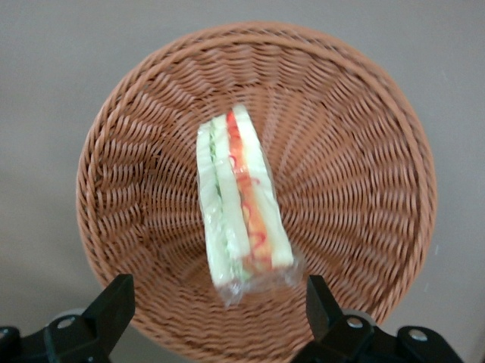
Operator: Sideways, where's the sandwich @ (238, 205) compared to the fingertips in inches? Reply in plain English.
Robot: 0.3 in right or so.
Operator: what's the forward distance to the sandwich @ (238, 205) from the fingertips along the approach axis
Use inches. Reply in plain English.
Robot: 1.1 in along the approach axis.
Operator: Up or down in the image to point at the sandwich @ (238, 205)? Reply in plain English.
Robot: Camera frame says up.
